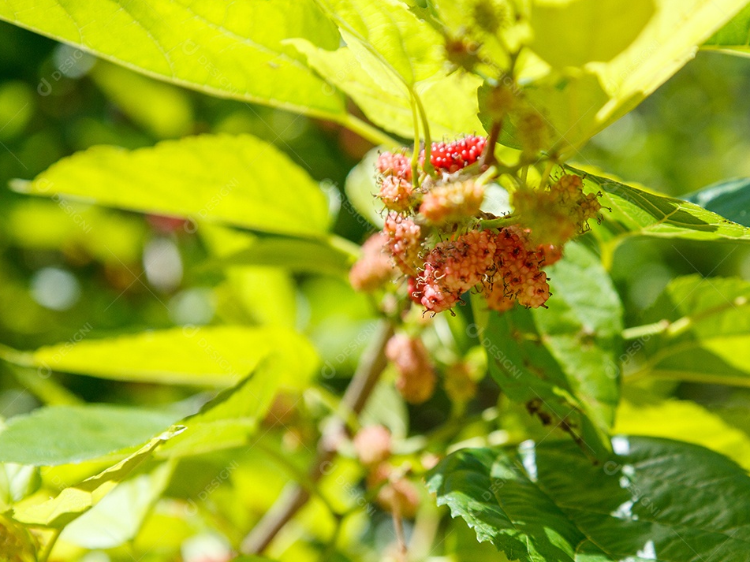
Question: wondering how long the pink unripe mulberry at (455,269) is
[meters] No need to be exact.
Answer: 0.02 m

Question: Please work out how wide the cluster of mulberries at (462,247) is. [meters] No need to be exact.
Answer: 0.04 m

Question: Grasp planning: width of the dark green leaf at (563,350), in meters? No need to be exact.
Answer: 0.04 m

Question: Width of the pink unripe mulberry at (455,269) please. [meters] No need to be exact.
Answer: 0.01 m

